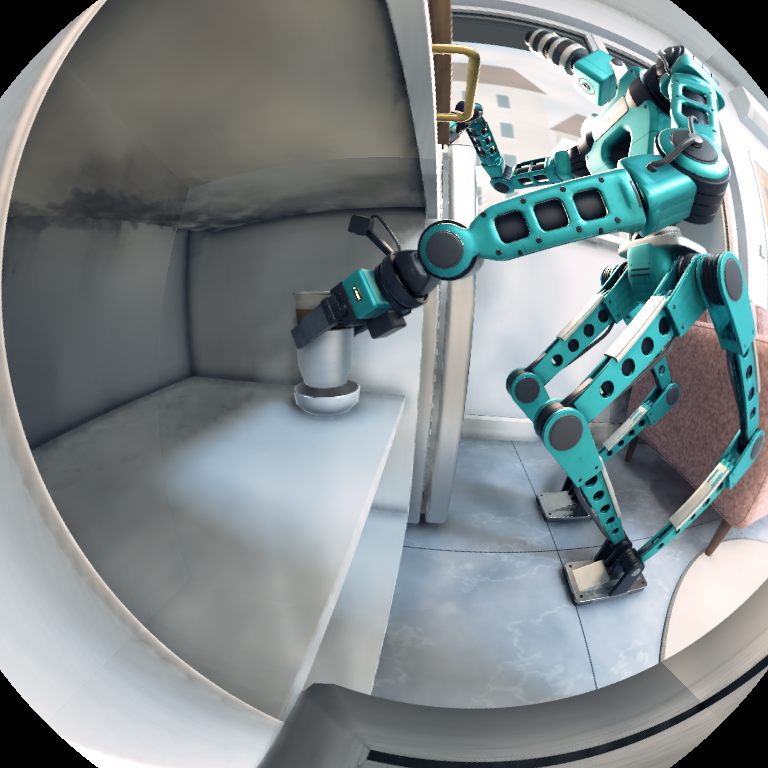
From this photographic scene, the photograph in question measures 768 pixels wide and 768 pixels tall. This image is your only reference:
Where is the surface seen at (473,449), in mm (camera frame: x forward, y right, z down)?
(1042, 340, 249)

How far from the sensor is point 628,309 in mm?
444

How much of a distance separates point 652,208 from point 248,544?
41.7 centimetres

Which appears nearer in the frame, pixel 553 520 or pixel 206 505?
pixel 206 505

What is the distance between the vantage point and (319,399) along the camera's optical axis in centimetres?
37.8

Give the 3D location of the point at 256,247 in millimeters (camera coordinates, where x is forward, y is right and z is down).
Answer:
(463, -239, -256)

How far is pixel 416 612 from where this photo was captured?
1.380ft

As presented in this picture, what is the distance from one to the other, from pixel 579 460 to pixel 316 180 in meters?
0.529

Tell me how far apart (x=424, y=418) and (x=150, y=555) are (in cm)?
48.3

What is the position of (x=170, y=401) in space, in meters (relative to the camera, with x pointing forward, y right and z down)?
(0.415, -0.379, 0.031)

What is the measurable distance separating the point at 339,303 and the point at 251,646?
309 millimetres

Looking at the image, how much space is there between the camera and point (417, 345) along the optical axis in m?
0.465

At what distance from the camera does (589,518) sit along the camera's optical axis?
2.020 ft

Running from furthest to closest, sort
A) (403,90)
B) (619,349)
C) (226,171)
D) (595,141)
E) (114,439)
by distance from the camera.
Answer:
(595,141)
(619,349)
(114,439)
(226,171)
(403,90)

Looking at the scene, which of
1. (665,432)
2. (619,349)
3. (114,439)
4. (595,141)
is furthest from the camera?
(665,432)

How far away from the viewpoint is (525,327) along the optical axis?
985 mm

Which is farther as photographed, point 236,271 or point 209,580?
point 236,271

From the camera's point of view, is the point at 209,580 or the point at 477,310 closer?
the point at 209,580

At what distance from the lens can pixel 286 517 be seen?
200 millimetres

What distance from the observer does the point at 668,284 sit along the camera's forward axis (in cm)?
29.0

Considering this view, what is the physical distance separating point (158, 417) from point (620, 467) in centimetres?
139.5

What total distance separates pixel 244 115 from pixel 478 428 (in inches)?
45.77

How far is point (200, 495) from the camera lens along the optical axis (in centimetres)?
20.8
